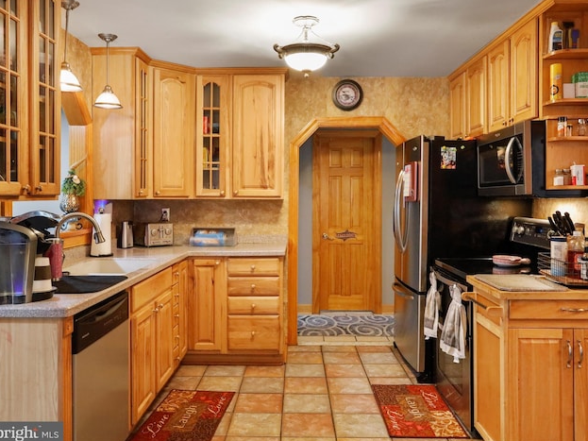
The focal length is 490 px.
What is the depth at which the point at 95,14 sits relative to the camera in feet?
9.92

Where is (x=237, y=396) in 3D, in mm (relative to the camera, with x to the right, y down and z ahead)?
(-389, 1205, 3377)

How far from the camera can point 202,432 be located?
2.82 meters

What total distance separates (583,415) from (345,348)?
2343 mm

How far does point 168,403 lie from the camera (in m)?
3.21

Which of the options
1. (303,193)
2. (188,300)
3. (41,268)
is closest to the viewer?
(41,268)

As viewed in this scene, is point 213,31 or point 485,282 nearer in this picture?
point 485,282

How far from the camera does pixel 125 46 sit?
3.66 metres

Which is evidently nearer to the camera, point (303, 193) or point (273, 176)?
point (273, 176)

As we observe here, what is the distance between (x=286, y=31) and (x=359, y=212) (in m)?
2.94

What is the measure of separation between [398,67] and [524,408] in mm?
2925

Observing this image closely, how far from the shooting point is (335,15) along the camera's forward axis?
3041 mm

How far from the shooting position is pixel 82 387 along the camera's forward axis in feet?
6.56

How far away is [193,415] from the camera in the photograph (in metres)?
3.04

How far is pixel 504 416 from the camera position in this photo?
2345 mm

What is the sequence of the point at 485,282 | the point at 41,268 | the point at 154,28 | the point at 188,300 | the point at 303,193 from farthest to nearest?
1. the point at 303,193
2. the point at 188,300
3. the point at 154,28
4. the point at 485,282
5. the point at 41,268

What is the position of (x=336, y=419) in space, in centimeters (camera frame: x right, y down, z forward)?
(26, 122, 301)

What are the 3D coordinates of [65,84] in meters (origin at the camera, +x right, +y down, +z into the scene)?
(-1.24, -0.74, 2.66)

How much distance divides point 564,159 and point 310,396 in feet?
7.20

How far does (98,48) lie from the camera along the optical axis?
3.70 m

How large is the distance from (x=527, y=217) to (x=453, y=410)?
1.44 m

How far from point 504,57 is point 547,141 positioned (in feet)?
2.82
